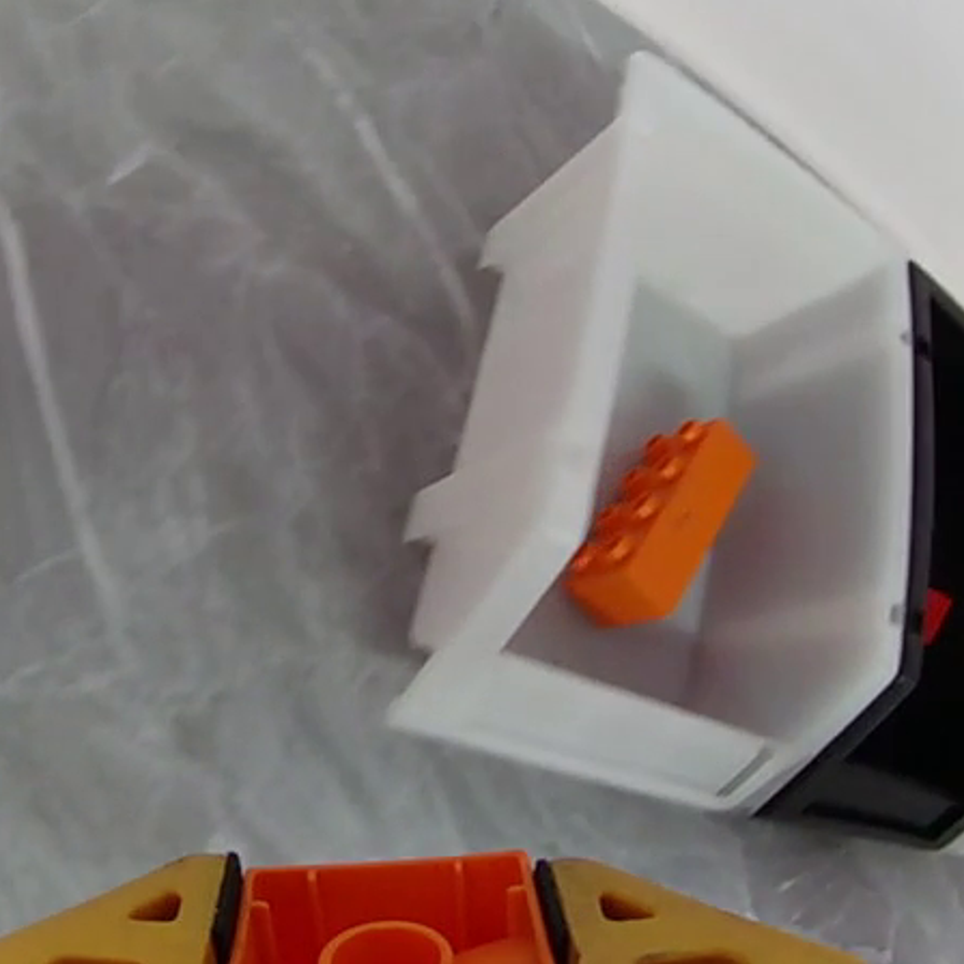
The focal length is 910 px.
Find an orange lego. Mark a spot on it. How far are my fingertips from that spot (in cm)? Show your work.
Where the fingertips would meet: pixel (419, 895), depth ≈ 9.0 cm
Orange lego: pixel (629, 573), depth ≈ 23.6 cm
Forward = object depth - fingertip depth = 23.6 - 9.0 = 14.6 cm
Right of the fingertips ≈ 6.0 cm
Down from the fingertips ≈ -1.7 cm
Distance = sqrt(forward^2 + right^2 + down^2) = sqrt(14.6^2 + 6.0^2 + (-1.7)^2) = 15.9 cm
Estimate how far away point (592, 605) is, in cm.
25.7
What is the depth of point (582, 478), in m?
0.18
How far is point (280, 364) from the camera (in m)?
0.24
